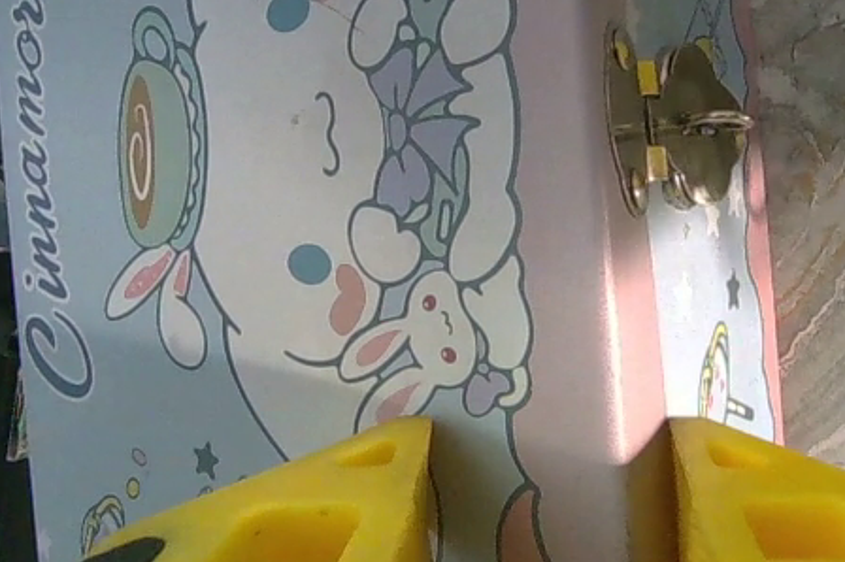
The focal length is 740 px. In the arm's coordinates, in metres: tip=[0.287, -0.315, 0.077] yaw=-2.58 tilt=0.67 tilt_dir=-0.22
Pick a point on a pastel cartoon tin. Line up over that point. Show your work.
Pastel cartoon tin: at (308, 110)
Where the gripper would land: (543, 459)
Offset right in the picture ≈ -0.032 m
Offset up in the picture ≈ 0.045 m
Picture right, in the arm's axes = (cos(yaw), sin(yaw)) = (cos(-2.58), sin(-2.58)) = (-0.846, -0.533)
Picture up, in the arm's axes = (-sin(yaw), cos(yaw)) = (0.533, -0.846)
Move = offset right × picture right + offset up × picture up = -0.032 × (-0.846, -0.533) + 0.045 × (0.533, -0.846) = (0.051, -0.021) m
New position = tip + move = (0.287, -0.315) + (0.051, -0.021) = (0.338, -0.336) m
Distance to move = √(0.051² + (-0.021)²) = 0.055 m
Lined up already (within 0.02 m)? 0.055 ≥ 0.02, so no
